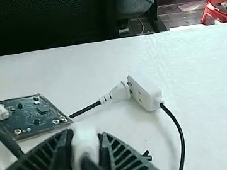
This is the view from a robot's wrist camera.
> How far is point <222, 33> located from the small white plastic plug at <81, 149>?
0.417 m
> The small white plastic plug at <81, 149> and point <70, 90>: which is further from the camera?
Point <70, 90>
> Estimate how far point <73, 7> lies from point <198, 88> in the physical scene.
0.388 m
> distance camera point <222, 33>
0.474 m
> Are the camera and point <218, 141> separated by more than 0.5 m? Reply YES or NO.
NO
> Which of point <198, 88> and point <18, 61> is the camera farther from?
Point <18, 61>
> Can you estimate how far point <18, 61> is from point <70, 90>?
0.134 m
